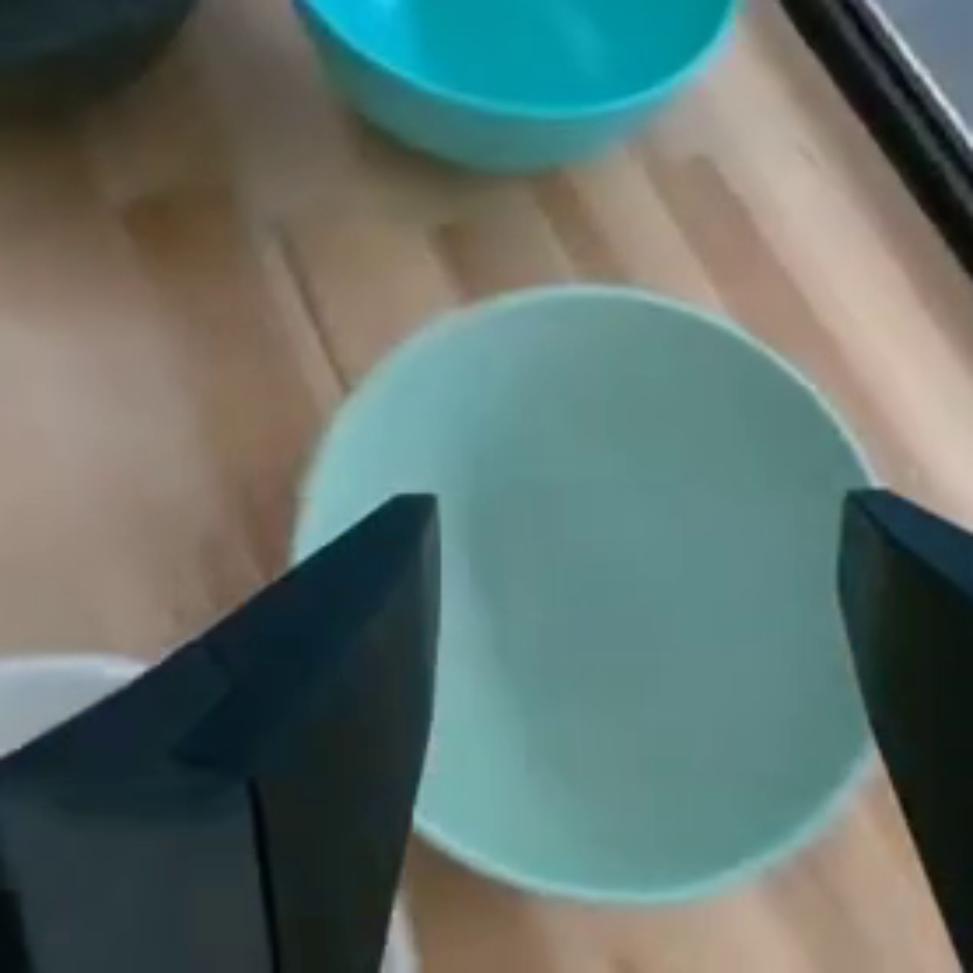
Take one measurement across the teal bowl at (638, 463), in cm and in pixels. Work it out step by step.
True size ≈ 14.8 cm
Edges: (581, 288), (581, 897)
Size in the image = 897 − 288 = 609 px
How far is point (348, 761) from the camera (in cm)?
7.3
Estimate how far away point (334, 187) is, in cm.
39.7
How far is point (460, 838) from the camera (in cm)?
24.4
